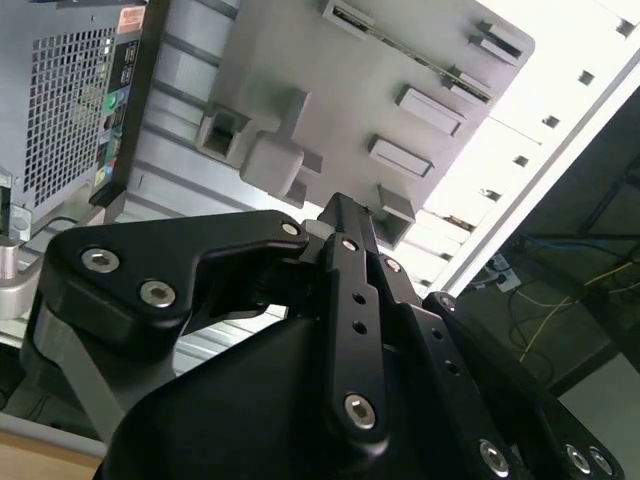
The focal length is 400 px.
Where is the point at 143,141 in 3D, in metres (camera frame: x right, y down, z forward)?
(-0.161, -0.088, 0.363)

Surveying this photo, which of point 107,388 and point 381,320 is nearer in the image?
point 107,388

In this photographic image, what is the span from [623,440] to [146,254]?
6.305 ft

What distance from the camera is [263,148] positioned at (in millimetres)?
213

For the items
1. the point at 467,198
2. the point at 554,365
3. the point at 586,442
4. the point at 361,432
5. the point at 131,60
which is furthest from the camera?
the point at 554,365

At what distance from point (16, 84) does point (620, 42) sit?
1.338 feet

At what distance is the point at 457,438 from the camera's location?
6.7 cm

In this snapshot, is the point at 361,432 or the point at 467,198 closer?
the point at 361,432

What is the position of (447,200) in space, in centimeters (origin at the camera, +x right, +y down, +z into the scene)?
(12.5, -3.5, 38.4)

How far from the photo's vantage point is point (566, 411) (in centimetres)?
9.3

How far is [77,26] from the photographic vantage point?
219mm

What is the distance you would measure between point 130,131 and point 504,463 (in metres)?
0.359

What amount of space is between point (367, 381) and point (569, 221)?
4.644ft

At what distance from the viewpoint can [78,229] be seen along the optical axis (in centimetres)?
7.9

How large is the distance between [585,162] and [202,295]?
1348 millimetres

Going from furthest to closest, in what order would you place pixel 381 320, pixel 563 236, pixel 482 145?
pixel 563 236, pixel 482 145, pixel 381 320

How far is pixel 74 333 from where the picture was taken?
0.072 metres

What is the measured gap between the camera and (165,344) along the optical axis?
7.4 centimetres

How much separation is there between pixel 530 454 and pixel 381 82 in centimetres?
29.3

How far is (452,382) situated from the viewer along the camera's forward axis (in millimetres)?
81

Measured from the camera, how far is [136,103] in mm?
328

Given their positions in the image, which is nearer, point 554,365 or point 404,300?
point 404,300

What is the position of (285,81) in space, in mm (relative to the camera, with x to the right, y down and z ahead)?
(-27, -128, 325)
